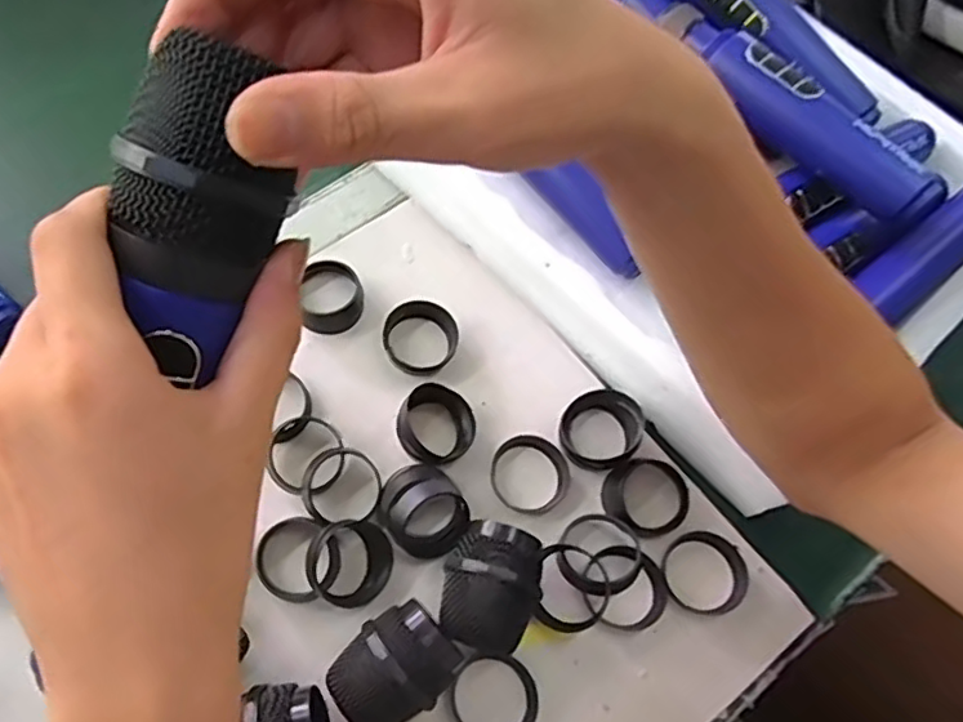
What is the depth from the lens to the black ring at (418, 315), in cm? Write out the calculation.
Opposite edges: (381, 338), (459, 338)
Real size parallel to the image plane ~ 4.6 cm
Apparent size = 459 - 381 = 78 px
Focal length ~ 720 px
Depth = focal length * real size / apparent size = 720 * 4.6 / 78 = 42.5 cm
